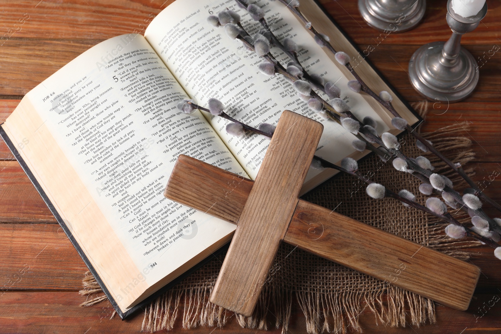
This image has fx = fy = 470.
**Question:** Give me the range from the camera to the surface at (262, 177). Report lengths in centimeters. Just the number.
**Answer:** 38.0

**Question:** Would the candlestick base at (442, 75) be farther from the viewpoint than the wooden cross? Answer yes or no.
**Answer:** Yes.

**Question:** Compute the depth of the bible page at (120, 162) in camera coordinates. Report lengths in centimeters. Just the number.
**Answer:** 41.9

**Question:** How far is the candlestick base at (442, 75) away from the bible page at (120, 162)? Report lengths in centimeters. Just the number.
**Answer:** 31.6

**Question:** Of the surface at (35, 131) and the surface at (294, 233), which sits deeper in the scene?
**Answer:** surface at (35, 131)

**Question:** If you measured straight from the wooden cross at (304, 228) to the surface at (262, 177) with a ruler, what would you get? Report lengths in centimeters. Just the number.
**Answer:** 5.2

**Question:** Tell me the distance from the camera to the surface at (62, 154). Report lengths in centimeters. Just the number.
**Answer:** 42.7

